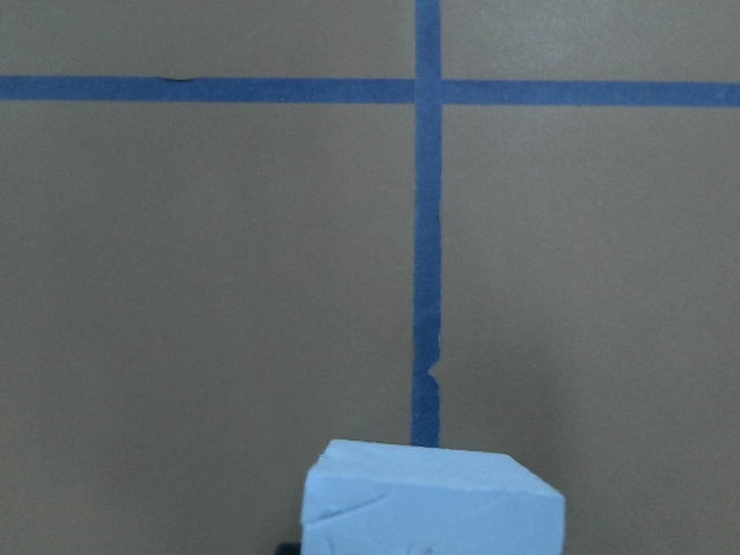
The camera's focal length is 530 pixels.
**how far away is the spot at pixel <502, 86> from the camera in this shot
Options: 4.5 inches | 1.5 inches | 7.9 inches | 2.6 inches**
7.9 inches

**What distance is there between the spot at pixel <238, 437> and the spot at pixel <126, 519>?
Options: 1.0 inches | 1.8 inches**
1.8 inches

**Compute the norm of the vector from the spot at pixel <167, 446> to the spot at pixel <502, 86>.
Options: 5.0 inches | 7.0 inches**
7.0 inches

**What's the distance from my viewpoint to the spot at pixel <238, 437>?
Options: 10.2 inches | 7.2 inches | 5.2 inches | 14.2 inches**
7.2 inches

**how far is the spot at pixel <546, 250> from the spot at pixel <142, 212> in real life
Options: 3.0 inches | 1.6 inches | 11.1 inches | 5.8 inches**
5.8 inches

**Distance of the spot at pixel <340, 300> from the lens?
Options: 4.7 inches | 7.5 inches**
7.5 inches

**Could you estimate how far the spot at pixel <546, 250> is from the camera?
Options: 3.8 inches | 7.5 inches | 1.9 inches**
7.5 inches

